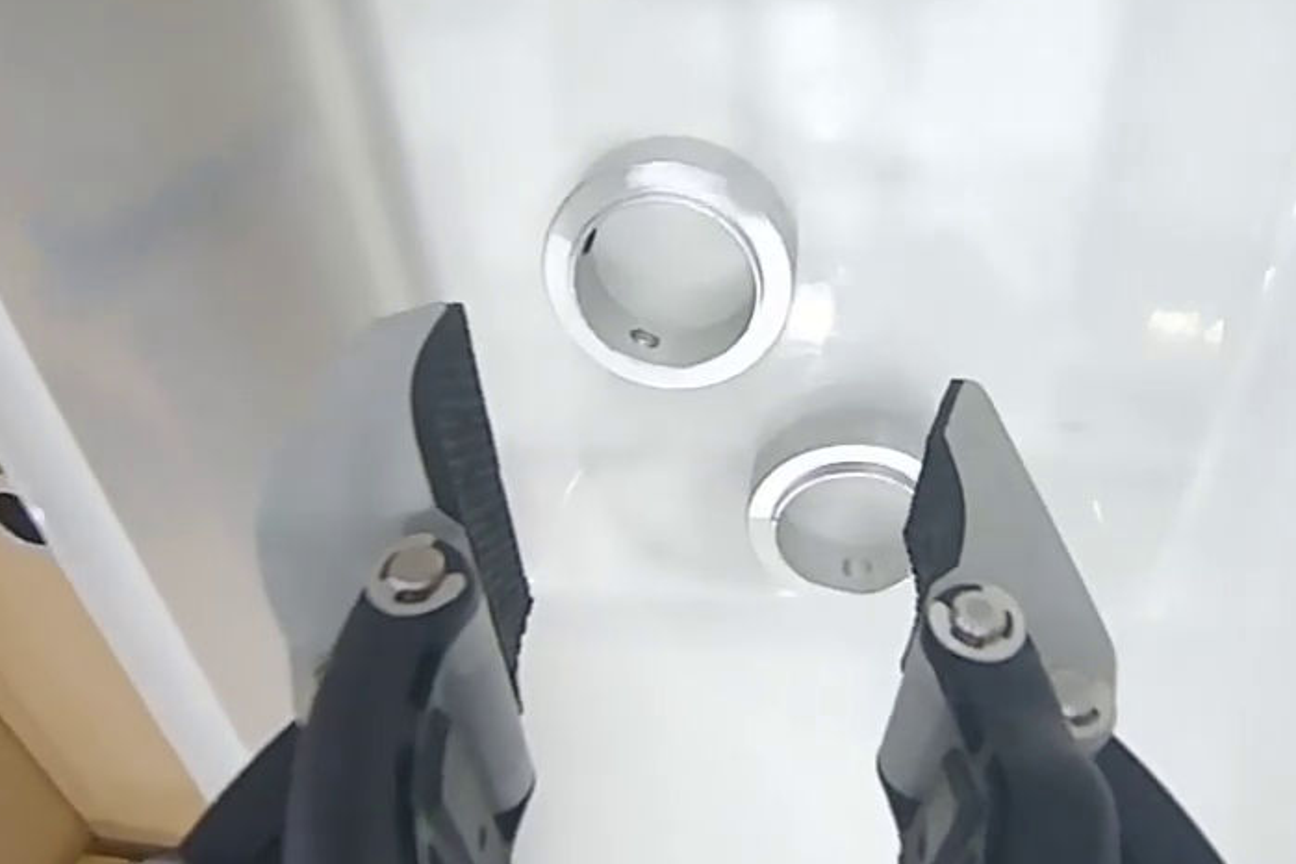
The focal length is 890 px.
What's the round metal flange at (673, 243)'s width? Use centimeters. roughly 5.0 centimeters
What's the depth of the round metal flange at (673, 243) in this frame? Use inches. I'd say 7.2 inches.
